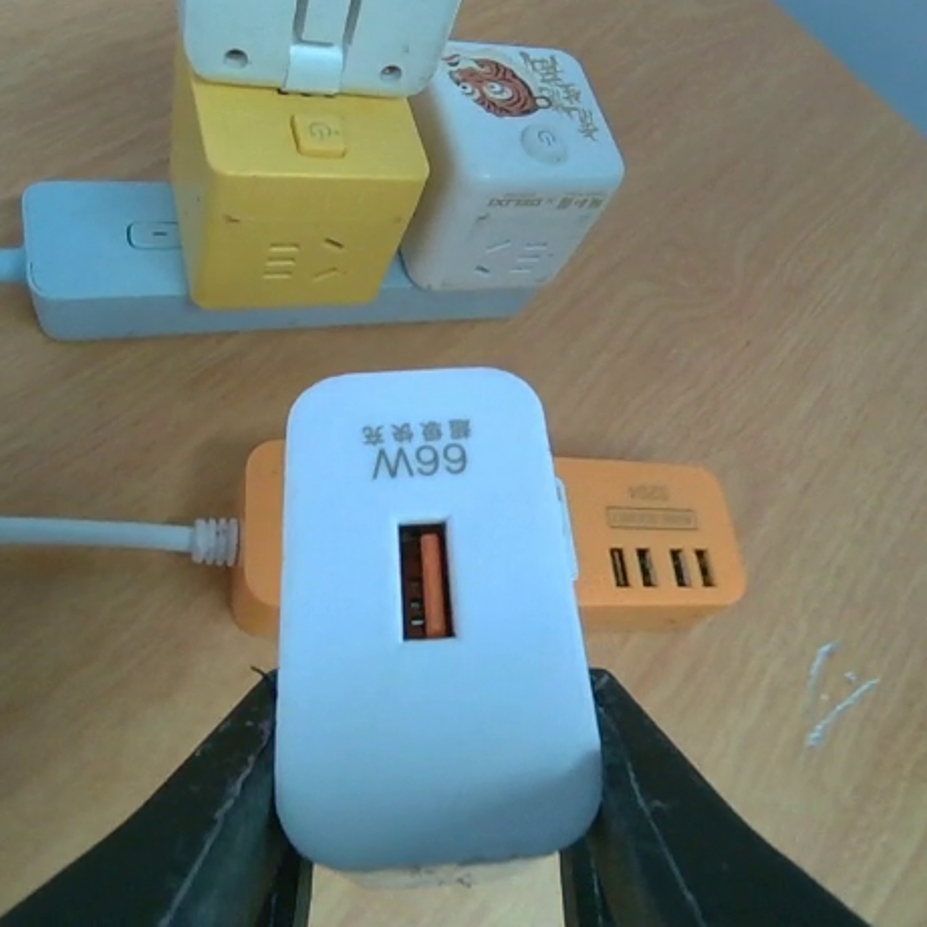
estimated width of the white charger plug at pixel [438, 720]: 28 millimeters
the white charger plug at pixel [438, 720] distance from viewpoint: 70 millimeters
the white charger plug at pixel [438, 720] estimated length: 49 millimeters
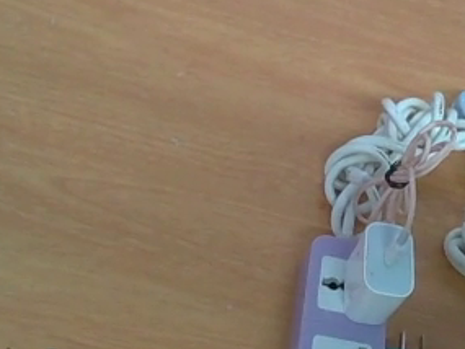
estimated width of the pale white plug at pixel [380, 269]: 37 millimeters
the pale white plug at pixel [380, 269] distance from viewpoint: 332 millimeters
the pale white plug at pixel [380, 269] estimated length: 57 millimeters
